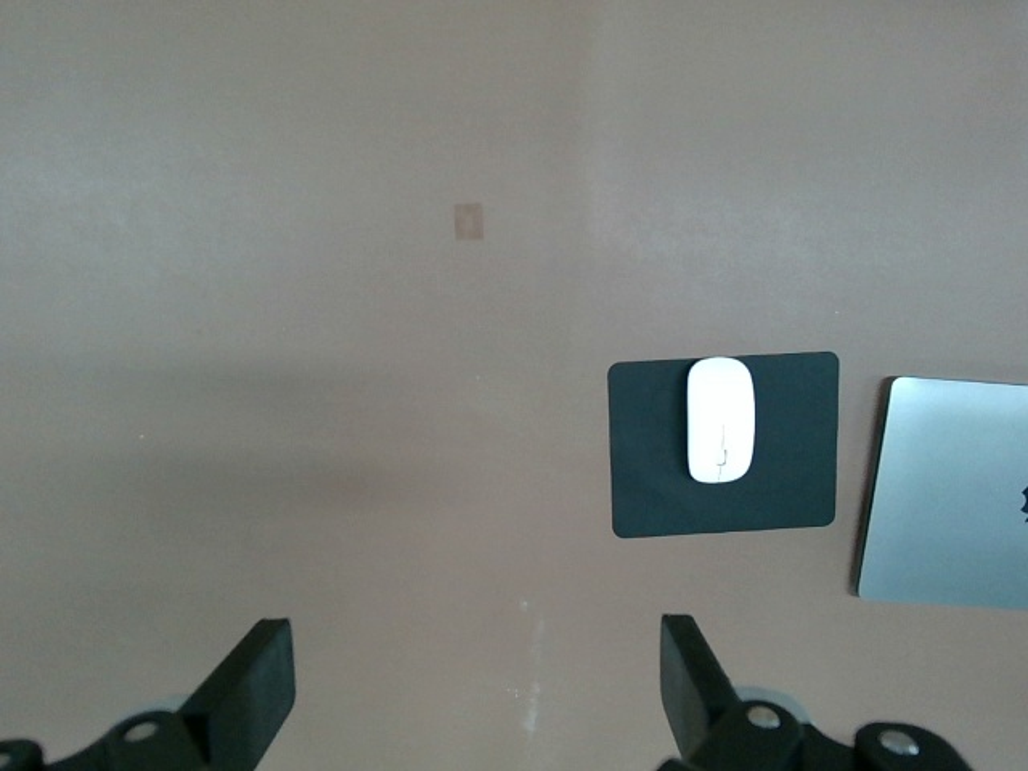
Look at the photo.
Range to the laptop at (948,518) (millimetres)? The laptop at (948,518) has a depth from the camera of 573 mm.
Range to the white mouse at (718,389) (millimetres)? The white mouse at (718,389) has a depth from the camera of 542 mm.
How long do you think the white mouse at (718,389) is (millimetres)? Judging from the image, the white mouse at (718,389) is about 112 mm long.
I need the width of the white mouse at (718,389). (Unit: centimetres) The width of the white mouse at (718,389) is 5.9 cm.
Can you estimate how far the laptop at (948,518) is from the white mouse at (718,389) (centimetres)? Going straight from the white mouse at (718,389) to the laptop at (948,518) covers 25.6 cm.
